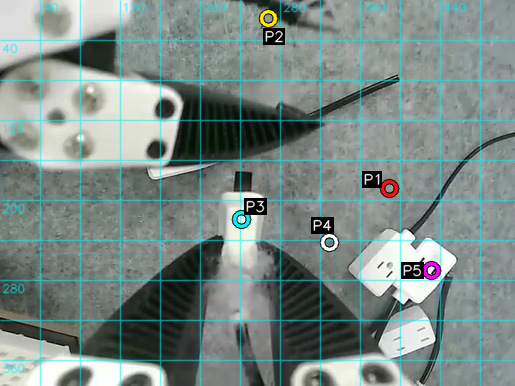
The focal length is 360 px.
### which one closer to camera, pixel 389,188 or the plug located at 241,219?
The plug located at 241,219 is closer.

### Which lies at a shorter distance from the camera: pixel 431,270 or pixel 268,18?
Pixel 268,18 is closer.

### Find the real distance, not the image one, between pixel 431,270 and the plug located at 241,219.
227 millimetres

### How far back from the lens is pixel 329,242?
Roughly 290 millimetres from the viewpoint.

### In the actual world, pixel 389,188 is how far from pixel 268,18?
That's roughly 158 millimetres.

